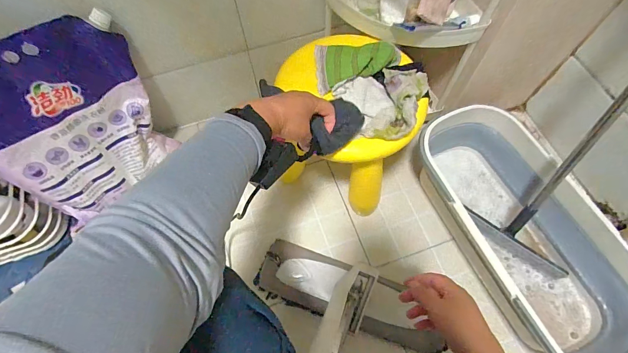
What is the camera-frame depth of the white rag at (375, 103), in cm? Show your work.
Opposite edges: (332, 90), (428, 90)
Physical size parallel to the image plane: about 16.9 cm
Apparent size = 428 - 332 = 96 px
Focal length: about 330 px
Depth = focal length * physical size / apparent size = 330 * 16.9 / 96 = 58.1 cm
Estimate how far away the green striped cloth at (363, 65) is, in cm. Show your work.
Opposite edges: (316, 68), (400, 60)
Physical size parallel to the image plane: about 15.5 cm
Apparent size = sqrt((400 - 316)^2 + (68 - 60)^2) = 84 px
Depth = focal length * physical size / apparent size = 330 * 15.5 / 84 = 60.9 cm
